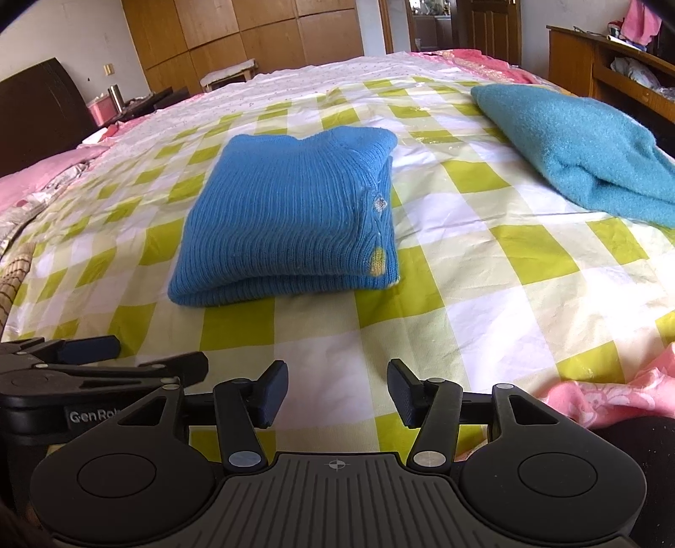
So how far away from us is the spot at (360, 368) in this picture (cm)?
18 cm

So how far away from us is the spot at (335, 336) in this picture (cm)?
20 cm

So how far away from us is the spot at (222, 240) in this picture (cm)?
20 cm

So how far away from us is the spot at (497, 111) in this picture (cm)?
33 cm

So how far away from us is the spot at (547, 209) in this picture (cm)?
23 cm

